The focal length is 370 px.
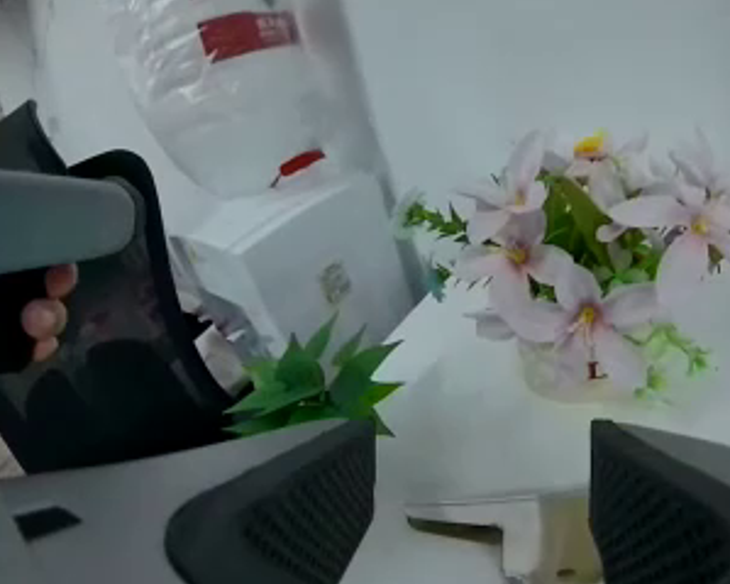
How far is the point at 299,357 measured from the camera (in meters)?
0.256

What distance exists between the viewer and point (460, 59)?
1.388 ft

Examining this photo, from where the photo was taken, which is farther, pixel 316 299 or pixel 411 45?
pixel 316 299

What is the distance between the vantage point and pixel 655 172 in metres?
0.167

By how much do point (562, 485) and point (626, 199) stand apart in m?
0.183

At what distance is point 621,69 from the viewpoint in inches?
11.50

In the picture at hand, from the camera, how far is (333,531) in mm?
85

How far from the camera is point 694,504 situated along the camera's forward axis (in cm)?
4.3

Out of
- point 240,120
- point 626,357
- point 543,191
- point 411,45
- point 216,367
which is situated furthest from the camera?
point 216,367

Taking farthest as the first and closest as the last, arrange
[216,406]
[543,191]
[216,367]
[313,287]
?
[216,367], [216,406], [313,287], [543,191]

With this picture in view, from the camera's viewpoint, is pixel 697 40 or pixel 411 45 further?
pixel 411 45

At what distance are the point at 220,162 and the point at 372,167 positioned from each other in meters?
0.253

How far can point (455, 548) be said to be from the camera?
19.8cm

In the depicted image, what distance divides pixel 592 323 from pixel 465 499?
0.145 meters

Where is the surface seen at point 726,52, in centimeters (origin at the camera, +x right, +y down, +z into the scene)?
(34.8, -24.0, 20.3)

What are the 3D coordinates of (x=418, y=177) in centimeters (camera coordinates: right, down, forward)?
(8.4, -19.0, 59.1)

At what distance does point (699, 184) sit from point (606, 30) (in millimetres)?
292

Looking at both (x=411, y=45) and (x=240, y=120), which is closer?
(x=411, y=45)

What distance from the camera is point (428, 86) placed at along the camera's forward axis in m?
0.481

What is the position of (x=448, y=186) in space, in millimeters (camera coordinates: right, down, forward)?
(127, -167, 561)

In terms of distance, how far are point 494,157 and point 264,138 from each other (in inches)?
13.42

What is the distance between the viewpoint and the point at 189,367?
25.89 inches

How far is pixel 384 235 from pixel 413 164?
5.98 inches
